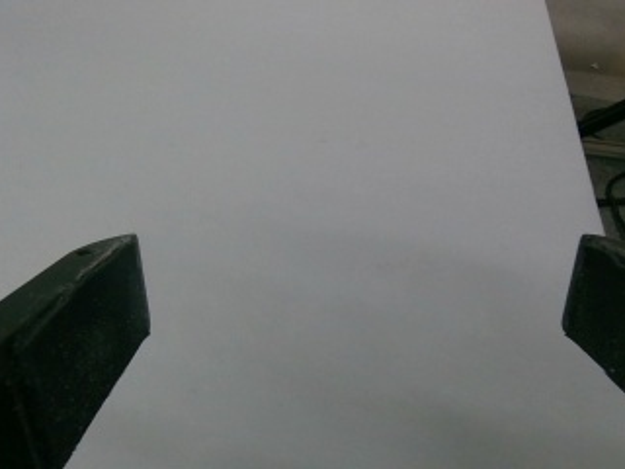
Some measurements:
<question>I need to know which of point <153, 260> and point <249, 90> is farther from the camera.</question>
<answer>point <249, 90></answer>
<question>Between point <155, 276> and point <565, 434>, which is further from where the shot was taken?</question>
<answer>point <155, 276></answer>
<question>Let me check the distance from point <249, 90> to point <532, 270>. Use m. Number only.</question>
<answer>0.169</answer>
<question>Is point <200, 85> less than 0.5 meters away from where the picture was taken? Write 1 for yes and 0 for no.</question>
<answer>1</answer>
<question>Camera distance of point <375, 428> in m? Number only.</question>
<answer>0.117</answer>
